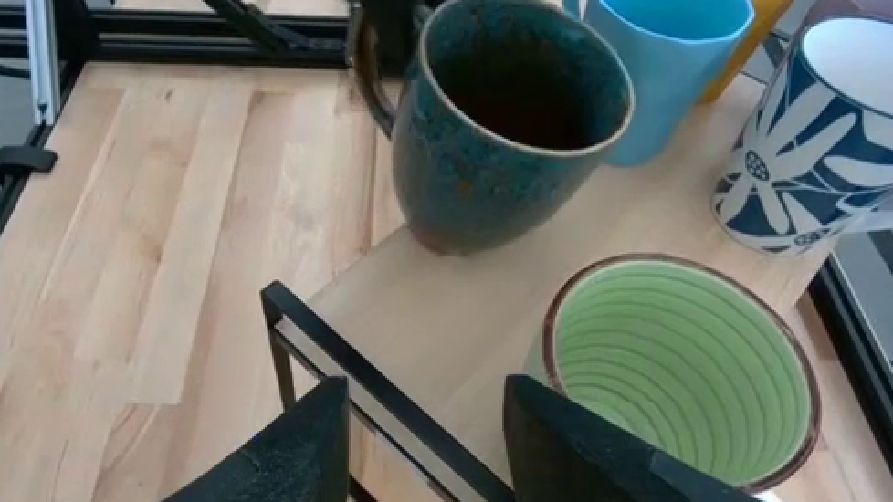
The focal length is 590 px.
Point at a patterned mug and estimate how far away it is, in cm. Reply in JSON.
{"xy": [859, 117], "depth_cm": 26.6}
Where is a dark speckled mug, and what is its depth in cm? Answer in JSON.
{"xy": [484, 198], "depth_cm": 26.2}
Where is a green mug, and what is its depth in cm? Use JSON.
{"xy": [663, 347], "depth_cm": 23.0}
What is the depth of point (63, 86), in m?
0.637
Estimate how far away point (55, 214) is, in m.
0.545
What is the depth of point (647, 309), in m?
0.223
